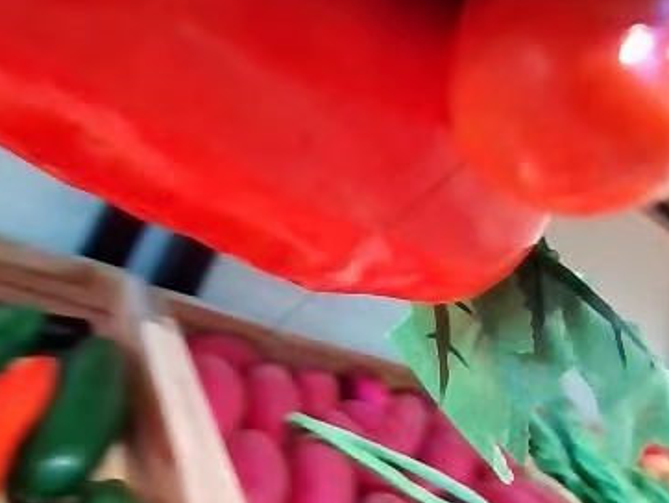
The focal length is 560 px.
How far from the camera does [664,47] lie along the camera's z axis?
0.203 ft

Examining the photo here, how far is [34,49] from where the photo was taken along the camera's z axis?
4.34 inches

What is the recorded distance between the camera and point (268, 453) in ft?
1.207

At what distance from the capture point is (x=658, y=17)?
61 mm

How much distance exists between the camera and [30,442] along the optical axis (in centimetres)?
31.0

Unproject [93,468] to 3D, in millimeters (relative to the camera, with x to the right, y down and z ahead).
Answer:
(-118, 107, 313)

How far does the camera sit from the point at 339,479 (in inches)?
14.37

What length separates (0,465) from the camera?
29.6 cm

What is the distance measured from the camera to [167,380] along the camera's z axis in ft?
1.235

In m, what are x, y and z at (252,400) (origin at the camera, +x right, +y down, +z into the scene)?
(-0.058, 0.109, 0.440)

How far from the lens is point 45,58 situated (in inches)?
4.37
